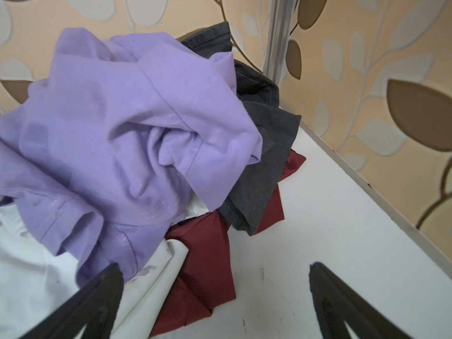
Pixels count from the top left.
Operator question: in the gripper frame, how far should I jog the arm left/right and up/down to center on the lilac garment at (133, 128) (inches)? Shift 2.2 inches to the left and 1.9 inches up.
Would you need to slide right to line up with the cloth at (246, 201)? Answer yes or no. Yes.
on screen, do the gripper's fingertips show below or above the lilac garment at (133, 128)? The gripper's fingertips appear below the lilac garment at (133, 128) in the photo.
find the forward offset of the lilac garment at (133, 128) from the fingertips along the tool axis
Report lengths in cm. I'd say 7.1 centimetres.
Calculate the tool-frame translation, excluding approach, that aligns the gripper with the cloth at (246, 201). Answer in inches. The sideways and vertical offset from the gripper's axis to the cloth at (246, 201) is 1.4 inches to the right and 1.1 inches down.
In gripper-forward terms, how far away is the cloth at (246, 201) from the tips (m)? Roughly 0.090 metres ahead of the tips.
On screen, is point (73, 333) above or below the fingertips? In the photo, point (73, 333) is below the fingertips.
